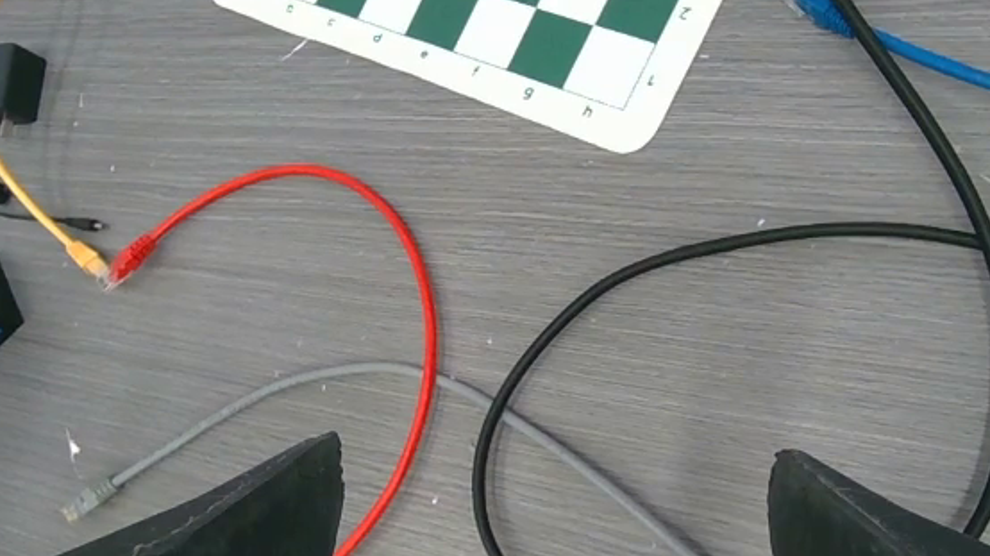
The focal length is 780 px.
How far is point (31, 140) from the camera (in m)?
0.553
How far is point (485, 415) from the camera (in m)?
0.384
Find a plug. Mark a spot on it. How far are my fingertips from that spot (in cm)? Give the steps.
Where the fingertips would meet: at (546, 460), depth ≈ 14.9 cm
Plug: at (13, 70), depth ≈ 53.4 cm
Forward = object depth - fingertip depth = 53.4 - 14.9 = 38.5 cm
Right of the fingertips ≈ -38.0 cm
Down from the fingertips ≈ -22.8 cm
Total distance = √(forward² + right² + down²) = √(38.5² + (-38.0)² + (-22.8)²) = 58.7 cm
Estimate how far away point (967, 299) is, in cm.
32.3
